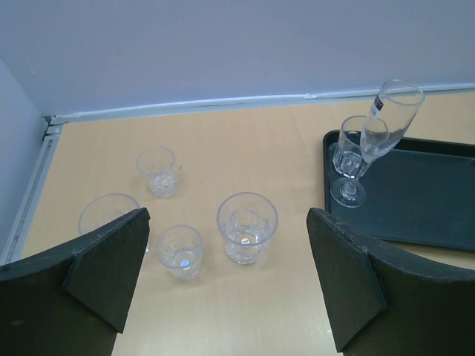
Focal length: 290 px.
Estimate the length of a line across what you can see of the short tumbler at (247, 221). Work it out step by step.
True span ≈ 9.8 cm
Edge pixels: (239, 192), (259, 257)
Span in pixels = √((259 - 239)² + (257 - 192)²) = 68 px
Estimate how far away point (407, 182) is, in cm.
54.5
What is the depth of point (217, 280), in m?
0.432
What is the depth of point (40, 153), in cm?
60.8
